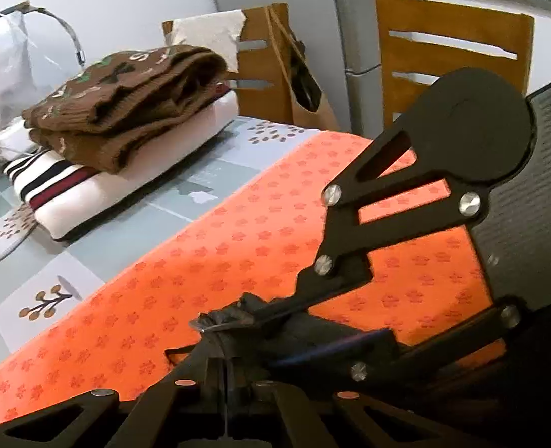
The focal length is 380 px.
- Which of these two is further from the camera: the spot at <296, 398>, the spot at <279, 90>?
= spot at <279, 90>
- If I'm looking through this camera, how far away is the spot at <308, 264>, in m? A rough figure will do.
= 0.27
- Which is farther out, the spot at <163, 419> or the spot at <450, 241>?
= spot at <450, 241>
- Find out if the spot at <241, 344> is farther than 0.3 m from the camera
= no
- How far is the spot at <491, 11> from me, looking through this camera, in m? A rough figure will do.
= 0.67
